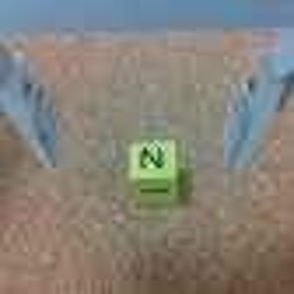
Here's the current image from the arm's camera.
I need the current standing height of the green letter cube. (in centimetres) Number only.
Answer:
3.6
